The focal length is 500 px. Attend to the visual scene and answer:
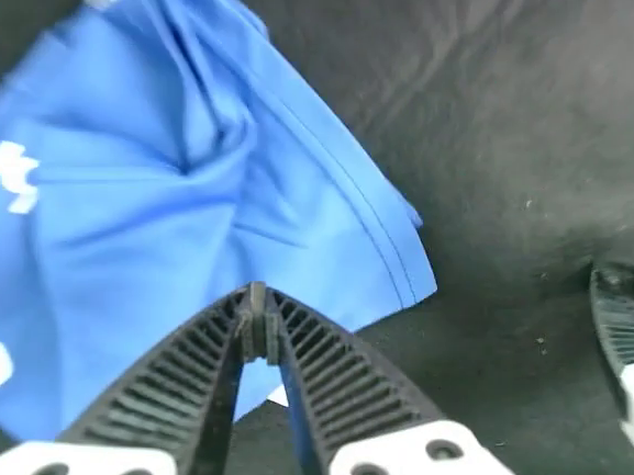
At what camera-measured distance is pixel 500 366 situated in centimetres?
20.5

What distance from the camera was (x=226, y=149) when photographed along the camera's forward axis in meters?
0.195

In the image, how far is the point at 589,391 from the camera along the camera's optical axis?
0.204 metres

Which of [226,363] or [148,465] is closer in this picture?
[148,465]

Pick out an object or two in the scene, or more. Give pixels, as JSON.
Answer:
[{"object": "blue shirt", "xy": [164, 192]}]

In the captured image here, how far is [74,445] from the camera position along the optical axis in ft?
0.247

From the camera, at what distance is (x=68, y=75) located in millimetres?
193

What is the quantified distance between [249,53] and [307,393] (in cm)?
14.0

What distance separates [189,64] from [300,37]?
0.154 feet

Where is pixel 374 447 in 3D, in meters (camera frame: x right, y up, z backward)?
(0.009, -0.032, -0.078)

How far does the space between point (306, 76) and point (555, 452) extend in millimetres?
183

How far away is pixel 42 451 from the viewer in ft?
0.242

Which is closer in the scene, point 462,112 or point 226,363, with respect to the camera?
point 226,363

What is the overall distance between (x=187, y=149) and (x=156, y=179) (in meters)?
0.017

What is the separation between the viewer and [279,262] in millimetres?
192

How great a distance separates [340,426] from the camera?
8.4cm

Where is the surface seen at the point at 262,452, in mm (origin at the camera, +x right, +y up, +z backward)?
(-23, -90, -210)
